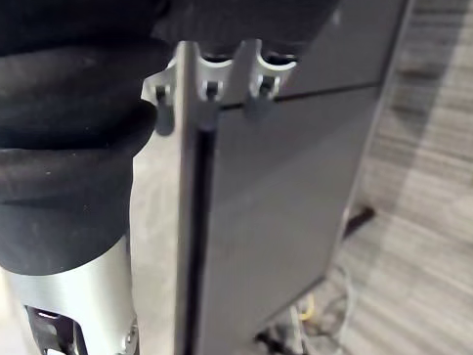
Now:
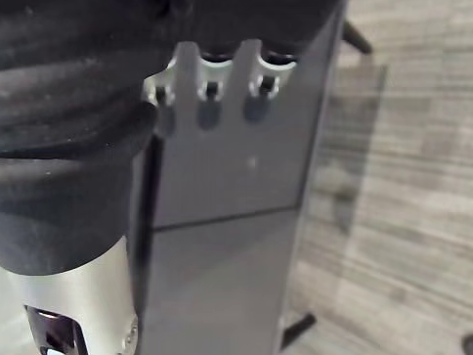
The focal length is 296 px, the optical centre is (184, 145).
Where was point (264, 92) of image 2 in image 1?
on the gripper
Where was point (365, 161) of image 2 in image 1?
[459, 28]
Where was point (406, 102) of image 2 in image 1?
out of view
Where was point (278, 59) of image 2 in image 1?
on the gripper
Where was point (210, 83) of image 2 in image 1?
on the gripper
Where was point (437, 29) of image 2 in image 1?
out of view
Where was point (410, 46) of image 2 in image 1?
out of view
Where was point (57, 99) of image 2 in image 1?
on the gripper
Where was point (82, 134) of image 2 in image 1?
on the gripper
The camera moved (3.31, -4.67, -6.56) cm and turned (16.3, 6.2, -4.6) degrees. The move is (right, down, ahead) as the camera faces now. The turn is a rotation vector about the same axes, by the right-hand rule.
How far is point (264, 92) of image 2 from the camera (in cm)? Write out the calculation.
In image 1: it moves with the camera, so can't triangulate
Depth by eye ≈ 17.0 cm
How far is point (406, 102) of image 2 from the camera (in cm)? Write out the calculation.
In image 1: out of view, so can't triangulate
Depth by eye ≈ 62.4 cm
